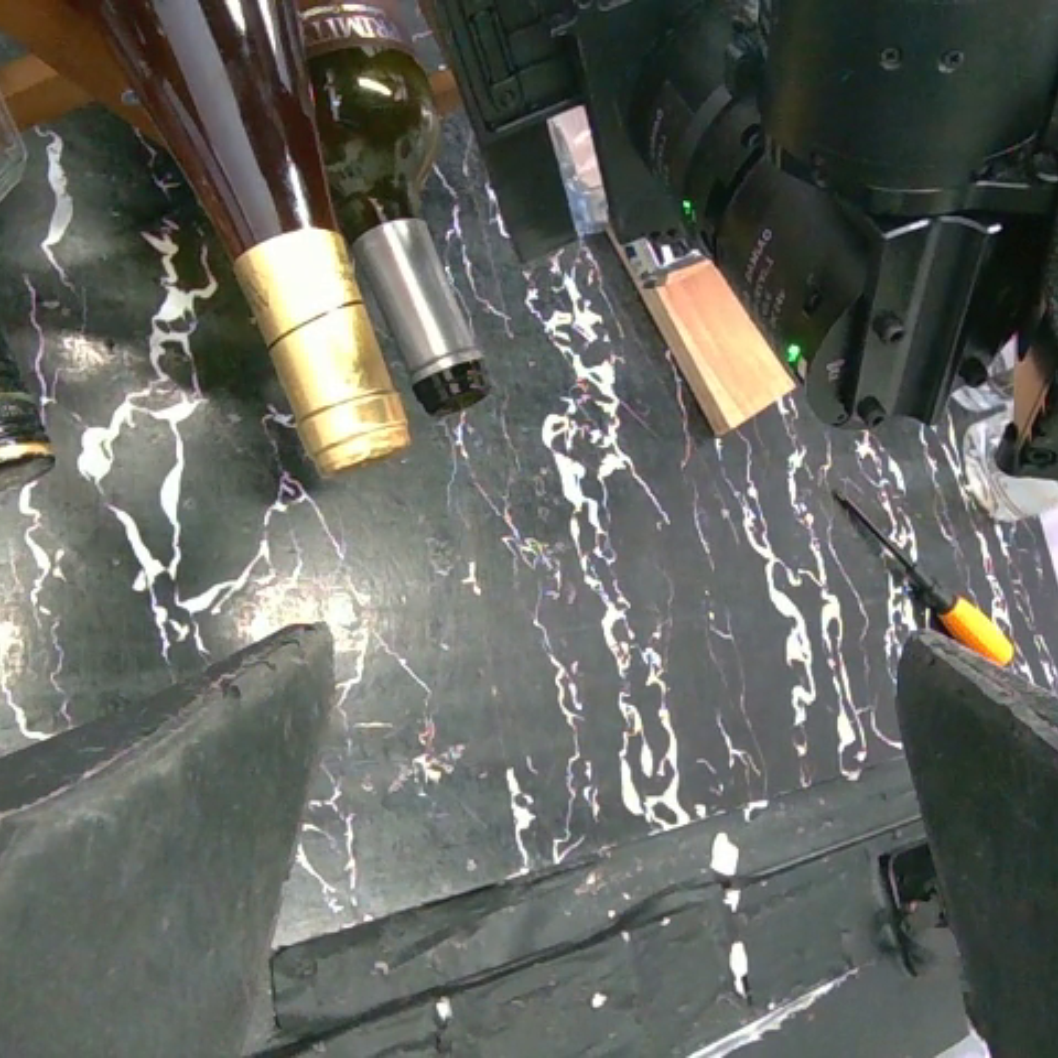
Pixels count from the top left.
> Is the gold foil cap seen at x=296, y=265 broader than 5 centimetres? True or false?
False
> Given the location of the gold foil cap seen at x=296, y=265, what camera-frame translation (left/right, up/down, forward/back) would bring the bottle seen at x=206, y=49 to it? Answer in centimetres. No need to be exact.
Right: 2 centimetres; down: 5 centimetres; forward: 1 centimetre
